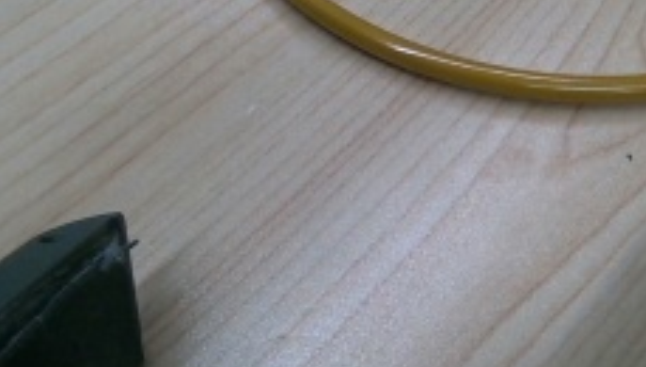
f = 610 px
What's the distance to the surface at (337, 38) from the camera position?
A. 24 centimetres
B. 6 centimetres
C. 13 centimetres
-> C. 13 centimetres
From the camera, how far is the surface at (427, 227)?
A. 11 centimetres
B. 7 centimetres
-> A. 11 centimetres
What's the distance to the surface at (204, 210) from the camera position?
A. 4 centimetres
B. 11 centimetres
C. 7 centimetres
D. 3 centimetres
-> B. 11 centimetres
i need the depth for the surface at (396, 57)
A. 22 centimetres
B. 12 centimetres
C. 6 centimetres
D. 43 centimetres
-> B. 12 centimetres
